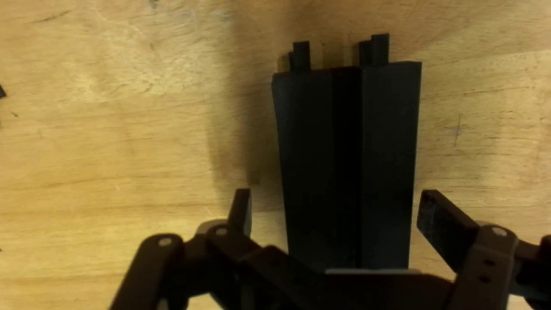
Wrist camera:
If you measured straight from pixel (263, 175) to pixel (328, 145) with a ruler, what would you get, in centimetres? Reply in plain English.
It comes to 5.0 cm.
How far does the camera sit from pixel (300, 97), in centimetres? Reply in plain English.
It's 14.4 cm away.
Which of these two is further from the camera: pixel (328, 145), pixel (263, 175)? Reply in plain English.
The more distant is pixel (263, 175).
